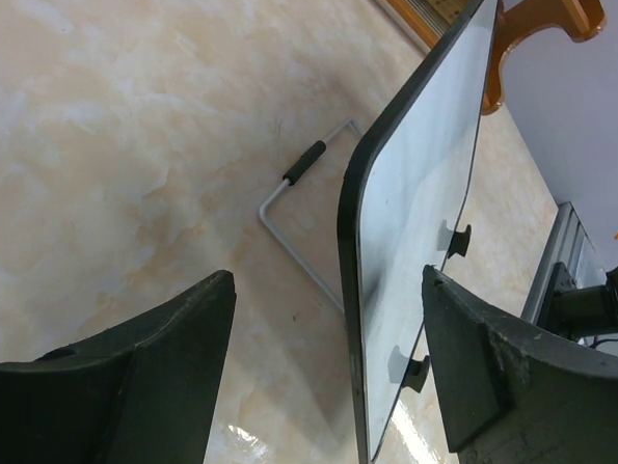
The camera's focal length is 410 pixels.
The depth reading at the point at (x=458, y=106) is 0.236 m.
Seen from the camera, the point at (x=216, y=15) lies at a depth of 0.297 m.
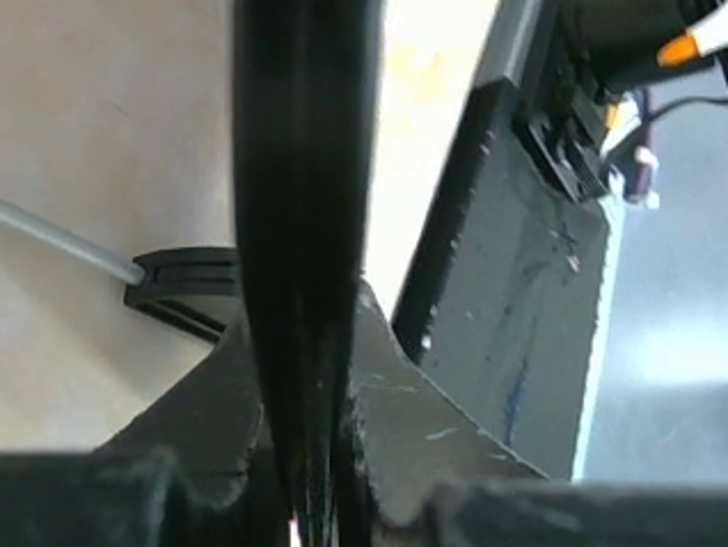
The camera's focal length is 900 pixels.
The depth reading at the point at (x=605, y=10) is 0.451 m.
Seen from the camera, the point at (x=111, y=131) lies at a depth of 0.221 m.
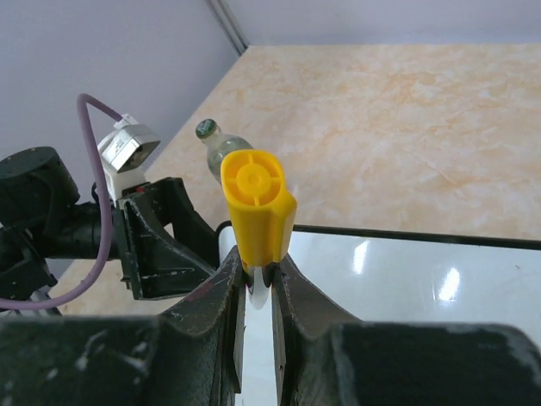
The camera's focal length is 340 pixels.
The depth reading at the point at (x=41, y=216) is 0.320 m.
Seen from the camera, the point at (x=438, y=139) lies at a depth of 0.448 m.
